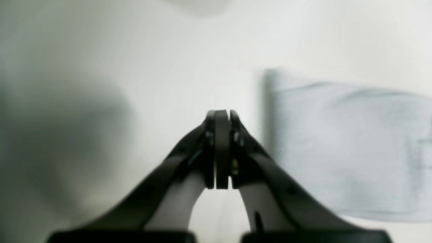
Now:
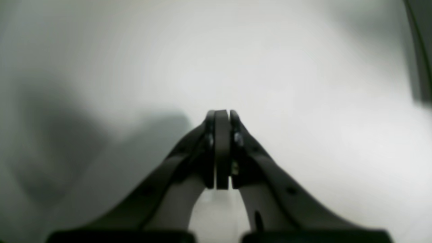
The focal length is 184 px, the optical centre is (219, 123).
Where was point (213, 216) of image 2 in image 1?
out of view
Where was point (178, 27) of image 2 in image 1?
[152, 116]
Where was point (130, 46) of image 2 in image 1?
[106, 116]
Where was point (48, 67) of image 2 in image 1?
[14, 110]
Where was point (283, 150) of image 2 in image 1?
[208, 232]
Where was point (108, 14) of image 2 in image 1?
[95, 85]
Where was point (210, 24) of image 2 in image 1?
[178, 123]
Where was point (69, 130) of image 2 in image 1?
[15, 176]
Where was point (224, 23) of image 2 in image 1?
[188, 125]
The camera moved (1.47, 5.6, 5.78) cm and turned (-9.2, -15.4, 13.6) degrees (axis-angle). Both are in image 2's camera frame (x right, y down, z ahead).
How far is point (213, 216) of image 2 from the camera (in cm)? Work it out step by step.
In image 1: out of view, so can't triangulate
Estimated depth ≈ 15.6 cm
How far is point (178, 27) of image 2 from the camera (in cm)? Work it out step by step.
In image 1: (152, 116)
Lens distortion: small
Without the rotation = (152, 116) rotated by (9.2, 15.4, -13.6) degrees = (200, 97)
Disparity in y = 97 − 27 = 70 px
Pixels from centre = 97 − 123 = -26 px
Depth = (focal length × move down − pixels from centre × move ahead) ÷ disparity = (184 × 5.6 − (-26) × 5.78) ÷ 70 = (1030.4 − (-150.28)) ÷ 70 = 1180.68 ÷ 70 = 16.9 cm
